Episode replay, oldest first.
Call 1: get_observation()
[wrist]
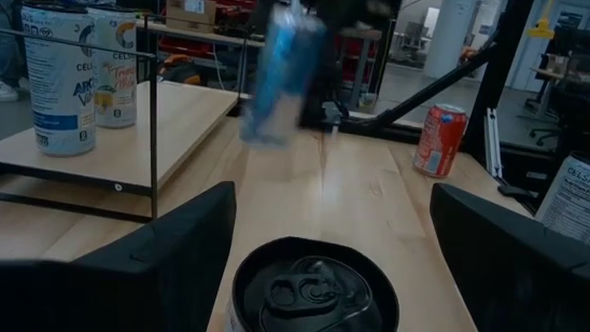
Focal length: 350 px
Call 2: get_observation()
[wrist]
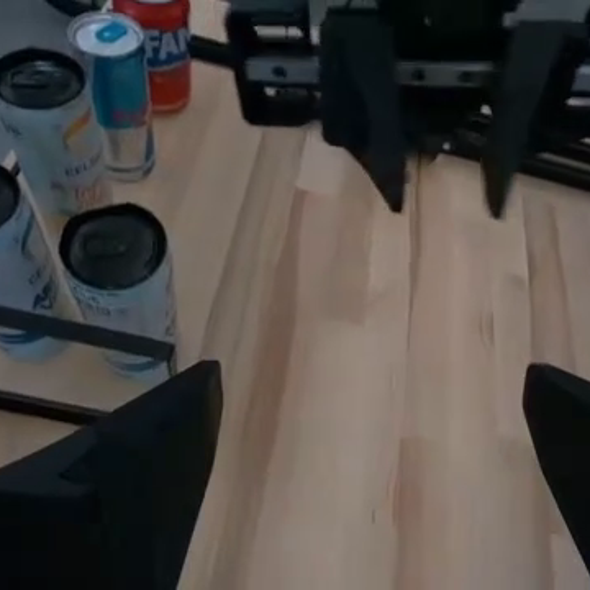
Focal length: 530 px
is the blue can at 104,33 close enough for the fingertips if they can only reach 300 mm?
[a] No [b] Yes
[a] No

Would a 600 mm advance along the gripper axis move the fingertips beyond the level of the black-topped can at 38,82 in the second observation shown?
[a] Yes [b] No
[a] Yes

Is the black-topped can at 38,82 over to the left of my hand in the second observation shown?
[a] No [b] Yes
[b] Yes

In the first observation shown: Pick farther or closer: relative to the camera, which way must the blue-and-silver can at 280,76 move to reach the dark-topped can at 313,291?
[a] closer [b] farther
[a] closer

